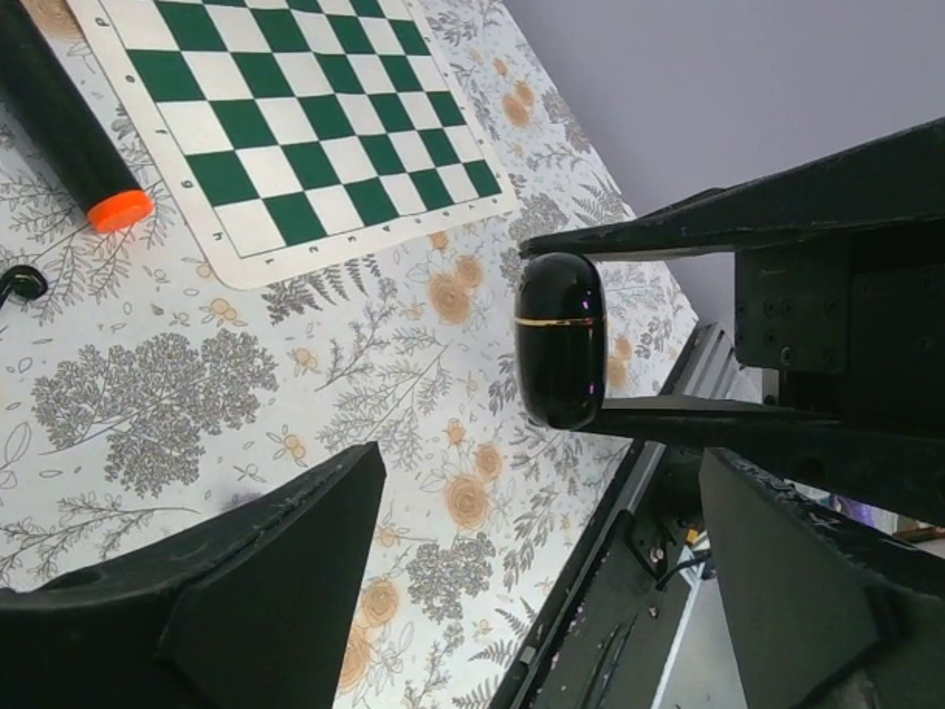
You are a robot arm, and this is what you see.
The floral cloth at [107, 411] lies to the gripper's left.
